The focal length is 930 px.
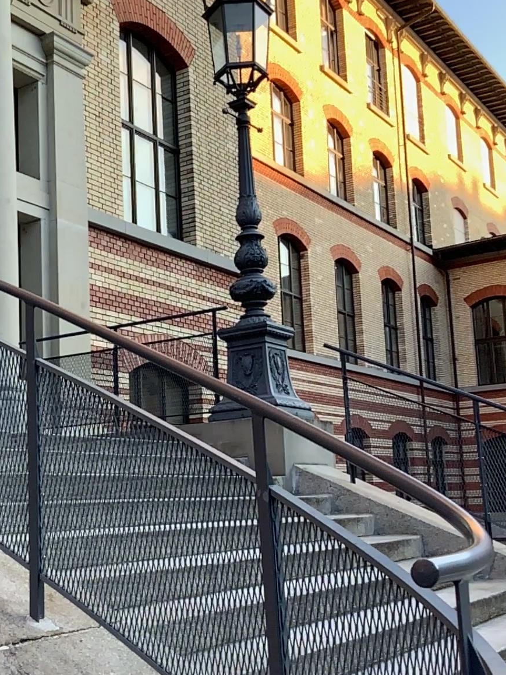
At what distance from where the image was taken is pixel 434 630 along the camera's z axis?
5.55ft

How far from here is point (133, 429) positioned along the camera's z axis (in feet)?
8.27

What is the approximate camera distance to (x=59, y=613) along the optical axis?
8.96 ft

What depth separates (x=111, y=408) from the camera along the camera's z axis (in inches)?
102

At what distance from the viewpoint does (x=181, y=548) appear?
2359mm

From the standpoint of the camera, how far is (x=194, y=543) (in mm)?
2327

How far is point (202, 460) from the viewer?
2.33 metres

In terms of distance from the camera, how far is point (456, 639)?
4.24ft
